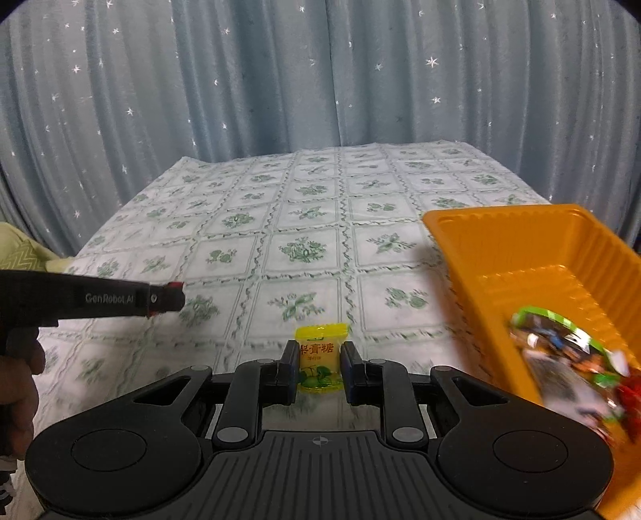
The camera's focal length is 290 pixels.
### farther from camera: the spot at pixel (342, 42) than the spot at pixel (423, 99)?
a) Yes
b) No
b

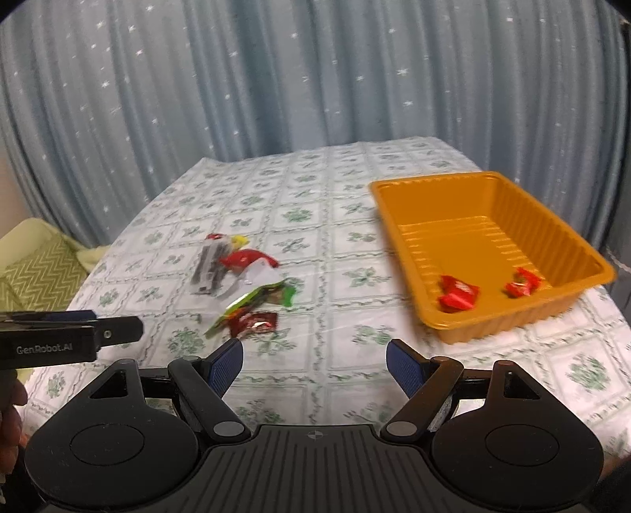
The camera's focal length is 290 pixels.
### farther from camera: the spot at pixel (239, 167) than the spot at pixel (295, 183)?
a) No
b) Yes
b

